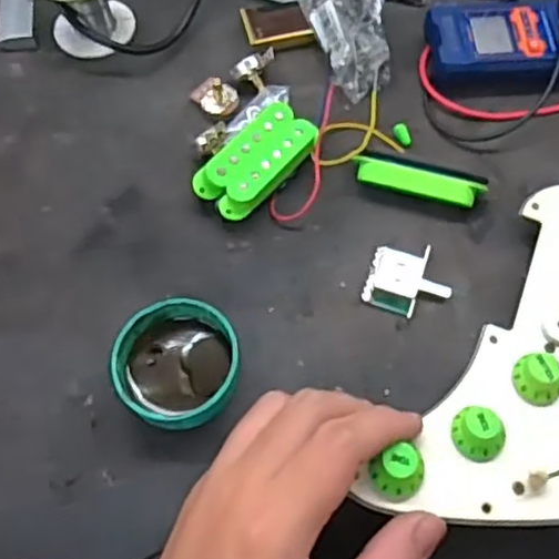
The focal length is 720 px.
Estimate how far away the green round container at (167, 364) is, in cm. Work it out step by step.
Endpoints: (174, 297), (174, 431)
True span: about 6.9 cm
Apparent span = 431 - 297 = 134 px
Distance = focal length * true span / apparent span = 720 * 6.9 / 134 = 37.1 cm
